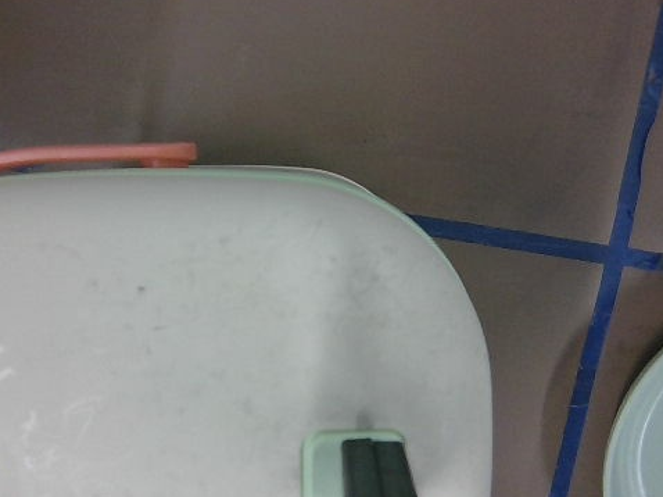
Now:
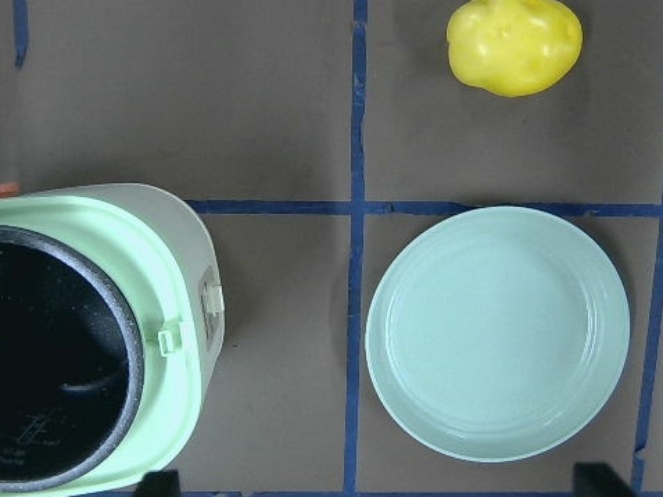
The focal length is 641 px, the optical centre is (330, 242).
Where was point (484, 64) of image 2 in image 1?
out of view
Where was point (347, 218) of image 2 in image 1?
[598, 268]
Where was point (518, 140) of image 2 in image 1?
out of view
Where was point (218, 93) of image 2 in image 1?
[451, 63]
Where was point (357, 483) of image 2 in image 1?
out of view
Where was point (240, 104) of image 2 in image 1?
[479, 83]
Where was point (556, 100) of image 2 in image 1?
out of view
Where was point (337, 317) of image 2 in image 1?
[555, 405]
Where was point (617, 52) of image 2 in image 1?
out of view
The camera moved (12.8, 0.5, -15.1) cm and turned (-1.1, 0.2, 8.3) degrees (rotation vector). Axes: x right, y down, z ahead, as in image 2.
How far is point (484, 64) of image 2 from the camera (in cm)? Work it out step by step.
Match in image 1: out of view, so can't triangulate
Estimated depth ≈ 43.3 cm
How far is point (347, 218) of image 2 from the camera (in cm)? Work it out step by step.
Match in image 1: (598, 268)
Lens distortion: small
Without the rotation = (598, 268) rotated by (1.1, -0.2, -8.3) degrees = (595, 217)
Disparity in x = 595 − 347 = 248 px
Pixels from centre = 595 − 330 = 265 px
Depth = (focal length × move right − pixels from centre × move ahead) / disparity = (641 × 12.8 − 265 × (-15.1)) / 248 = (8204.8 − (-4001.5)) / 248 = 12206.3 / 248 = 49.2 cm
